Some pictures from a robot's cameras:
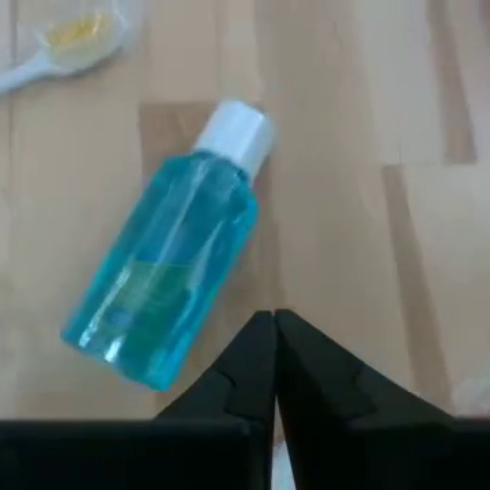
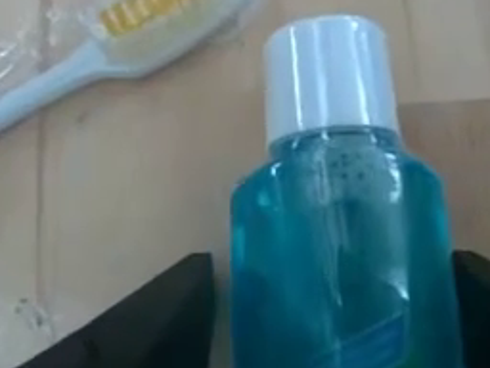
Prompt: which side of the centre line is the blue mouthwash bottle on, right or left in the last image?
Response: right

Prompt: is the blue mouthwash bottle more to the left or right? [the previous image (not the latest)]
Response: left

